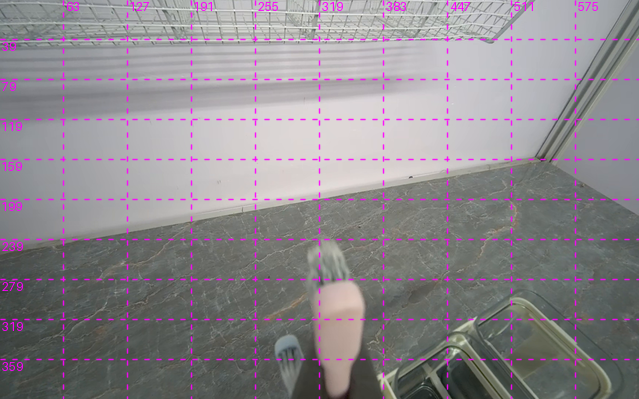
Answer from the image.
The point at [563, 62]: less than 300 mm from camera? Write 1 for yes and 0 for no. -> 0
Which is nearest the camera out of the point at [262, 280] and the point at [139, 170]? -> point at [262, 280]
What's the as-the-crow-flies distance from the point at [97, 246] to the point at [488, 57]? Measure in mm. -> 708
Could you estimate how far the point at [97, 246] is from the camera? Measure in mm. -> 383
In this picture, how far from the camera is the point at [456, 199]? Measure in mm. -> 470
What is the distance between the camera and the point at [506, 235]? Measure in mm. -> 403
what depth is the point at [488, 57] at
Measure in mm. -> 437
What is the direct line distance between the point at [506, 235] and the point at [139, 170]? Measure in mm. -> 600
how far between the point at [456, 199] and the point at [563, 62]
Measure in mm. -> 346
